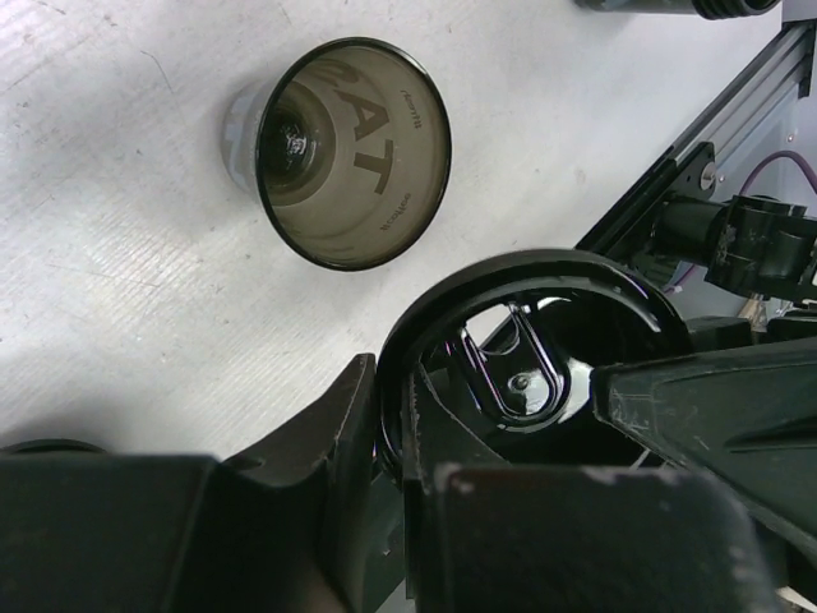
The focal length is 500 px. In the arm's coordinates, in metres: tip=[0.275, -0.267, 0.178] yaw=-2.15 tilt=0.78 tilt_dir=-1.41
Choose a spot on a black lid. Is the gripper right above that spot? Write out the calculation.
Black lid: pixel (524, 345)
Spot straight below the gripper: (224, 249)
Offset right in the picture ≈ 0.035 m
Offset up in the picture ≈ 0.006 m (as if seen from straight overhead; perspective puts the point's pixel below the landing spot)
Picture right, in the arm's axes = (cos(yaw), sin(yaw)) = (cos(-2.15), sin(-2.15)) = (-0.547, -0.837)
Picture up, in the arm's axes = (-sin(yaw), cos(yaw)) = (0.837, -0.547)
Move = offset right × picture right + offset up × picture up = 0.035 × (-0.547, -0.837) + 0.006 × (0.837, -0.547) = (-0.014, -0.033) m
Target = tip + move = (0.275, -0.267) + (-0.014, -0.033) = (0.261, -0.300) m
Length of the move = √((-0.014)² + (-0.033)²) = 0.036 m
Lined up (within 0.02 m)? 0.036 ≥ 0.02, so no
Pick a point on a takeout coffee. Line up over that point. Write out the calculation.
Takeout coffee: pixel (351, 153)
Spot straight below the gripper: (224, 249)
Offset right in the picture ≈ 0.066 m
Offset up in the picture ≈ 0.049 m
Picture right, in the arm's axes = (cos(yaw), sin(yaw)) = (cos(-2.15), sin(-2.15)) = (-0.547, -0.837)
Picture up, in the arm's axes = (-sin(yaw), cos(yaw)) = (0.837, -0.547)
Move = offset right × picture right + offset up × picture up = 0.066 × (-0.547, -0.837) + 0.049 × (0.837, -0.547) = (0.005, -0.082) m
Target = tip + move = (0.275, -0.267) + (0.005, -0.082) = (0.280, -0.349) m
Length of the move = √(0.005² + (-0.082)²) = 0.082 m
Lined up before the move (within 0.02 m)? 0.082 ≥ 0.02, so no
